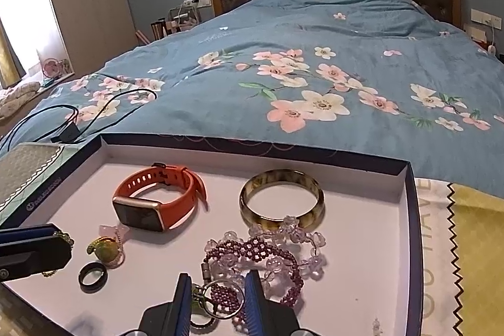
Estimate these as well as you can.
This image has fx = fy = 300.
Would the watch make it through a 17 cm-wide passage? Return JSON. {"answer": true}
So how far away from us is the tray in this picture? [centimetres] Return JSON. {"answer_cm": 15.3}
So how far away from us is the watch in this picture? [centimetres] Return JSON. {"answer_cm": 21.6}
